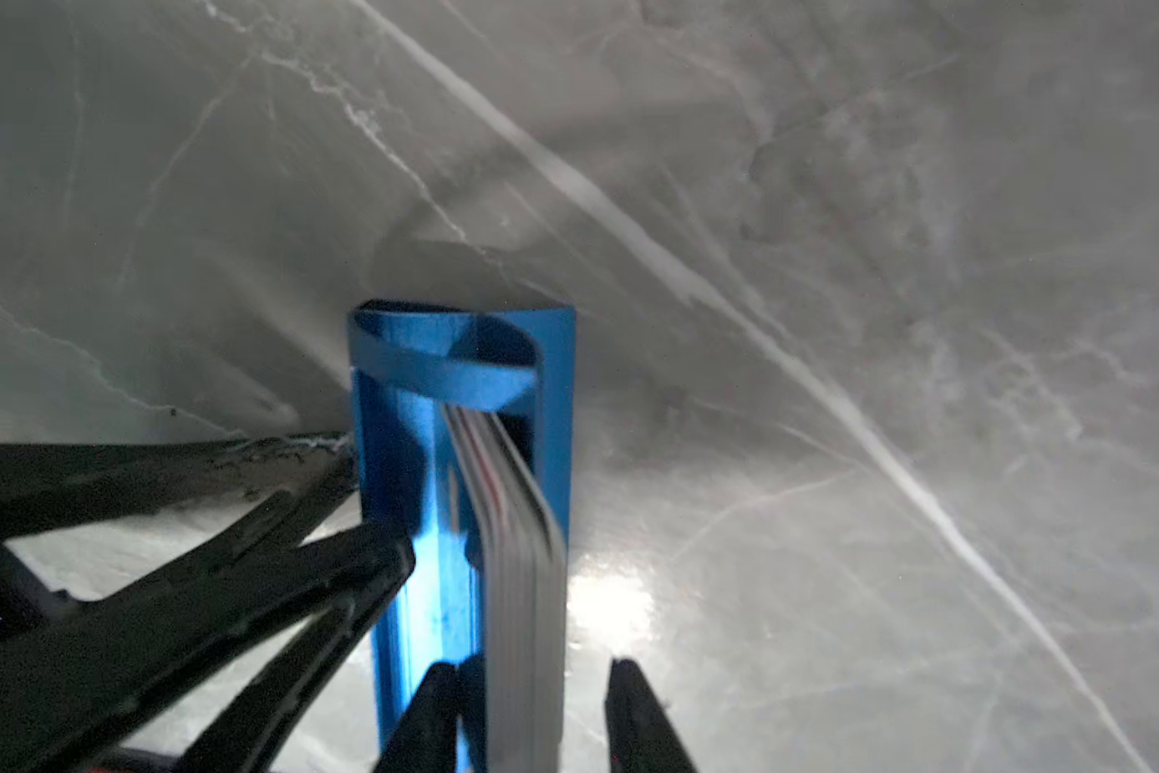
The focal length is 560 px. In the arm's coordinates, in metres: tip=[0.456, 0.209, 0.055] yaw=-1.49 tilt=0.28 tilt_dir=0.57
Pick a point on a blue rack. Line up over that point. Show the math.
Blue rack: at (386, 493)
Where the gripper would land: (516, 696)
Offset right in the image ≈ -0.031 m
Offset up in the image ≈ 0.022 m
Image right, in the arm's axes = (cos(yaw), sin(yaw)) = (cos(-1.49), sin(-1.49)) = (0.081, -0.997)
Image up, in the arm's axes = (-sin(yaw), cos(yaw)) = (0.997, 0.081)
Move = offset right × image right + offset up × image up = -0.031 × (0.081, -0.997) + 0.022 × (0.997, 0.081) = (0.019, 0.033) m
New position = tip + move = (0.456, 0.209) + (0.019, 0.033) = (0.475, 0.242) m
Distance to move = √(0.019² + 0.033²) = 0.038 m
Lined up already (within 0.02 m)? 0.038 ≥ 0.02, so no
